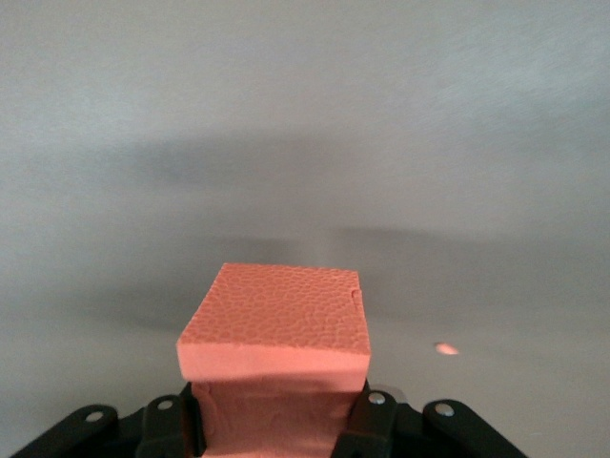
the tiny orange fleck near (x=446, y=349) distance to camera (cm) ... 25.1
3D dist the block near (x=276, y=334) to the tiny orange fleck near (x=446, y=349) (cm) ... 17.9
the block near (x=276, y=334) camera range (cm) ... 11.4
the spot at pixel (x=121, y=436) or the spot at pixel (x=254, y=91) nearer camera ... spot at pixel (x=121, y=436)
